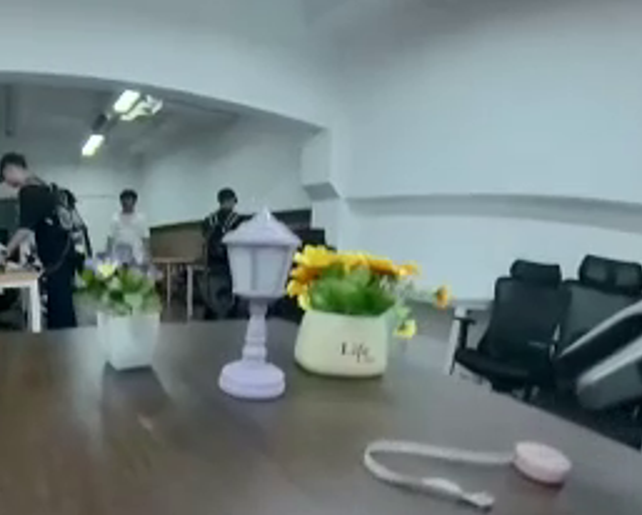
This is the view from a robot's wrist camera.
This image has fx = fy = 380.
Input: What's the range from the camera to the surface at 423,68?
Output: 320.3 cm
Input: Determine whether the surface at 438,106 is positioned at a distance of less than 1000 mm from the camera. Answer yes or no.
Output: no
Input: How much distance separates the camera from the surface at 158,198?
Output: 536.3 cm
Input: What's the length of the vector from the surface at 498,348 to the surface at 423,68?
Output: 217.0 cm
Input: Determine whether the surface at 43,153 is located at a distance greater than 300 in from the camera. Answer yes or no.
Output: no
